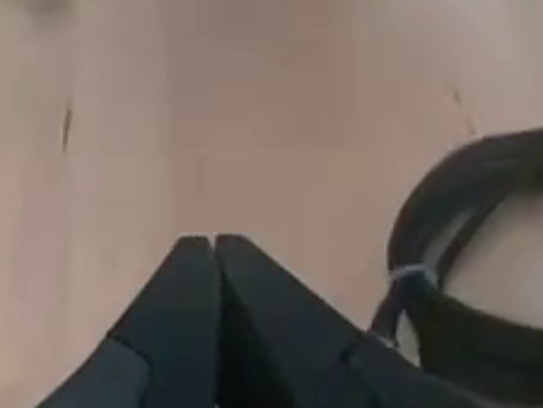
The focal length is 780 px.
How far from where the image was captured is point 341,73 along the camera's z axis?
32.4cm

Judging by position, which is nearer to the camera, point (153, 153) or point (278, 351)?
point (278, 351)

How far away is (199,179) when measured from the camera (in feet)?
1.040

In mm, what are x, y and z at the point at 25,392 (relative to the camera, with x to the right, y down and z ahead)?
(-94, 72, 290)

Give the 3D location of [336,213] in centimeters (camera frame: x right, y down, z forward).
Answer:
(2.2, 0.3, 29.2)

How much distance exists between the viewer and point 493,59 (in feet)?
1.004

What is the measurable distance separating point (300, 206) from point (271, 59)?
0.249 ft

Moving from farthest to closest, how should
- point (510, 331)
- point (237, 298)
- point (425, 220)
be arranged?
point (425, 220), point (510, 331), point (237, 298)

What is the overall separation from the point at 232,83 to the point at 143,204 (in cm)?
6.6

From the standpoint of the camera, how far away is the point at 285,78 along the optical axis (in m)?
0.331

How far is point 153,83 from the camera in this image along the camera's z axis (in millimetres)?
353

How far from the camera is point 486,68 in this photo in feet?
1.000

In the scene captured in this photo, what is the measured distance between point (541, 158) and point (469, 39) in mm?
66

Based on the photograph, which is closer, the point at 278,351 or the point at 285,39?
the point at 278,351

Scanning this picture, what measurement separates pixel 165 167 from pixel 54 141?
64 mm

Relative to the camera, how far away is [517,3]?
316mm

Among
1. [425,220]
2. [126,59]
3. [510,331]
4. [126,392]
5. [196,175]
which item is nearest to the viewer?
[126,392]

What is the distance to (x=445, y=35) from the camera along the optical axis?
31.8 cm

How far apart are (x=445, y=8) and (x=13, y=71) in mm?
211

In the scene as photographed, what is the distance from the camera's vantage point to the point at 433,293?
25.2 cm

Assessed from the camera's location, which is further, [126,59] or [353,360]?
[126,59]

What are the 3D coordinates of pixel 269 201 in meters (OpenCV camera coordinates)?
(-0.002, -0.001, 0.302)

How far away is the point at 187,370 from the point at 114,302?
0.773 ft
